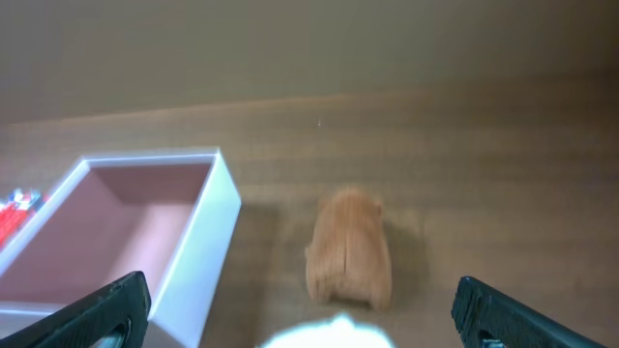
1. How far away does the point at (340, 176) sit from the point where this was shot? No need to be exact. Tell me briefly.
Around 44 centimeters.
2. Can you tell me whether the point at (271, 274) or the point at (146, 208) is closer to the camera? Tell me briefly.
That's the point at (271, 274).
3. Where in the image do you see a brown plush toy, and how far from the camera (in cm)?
(350, 246), 27 centimeters
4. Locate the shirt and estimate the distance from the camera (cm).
This photo doesn't show any shirt.
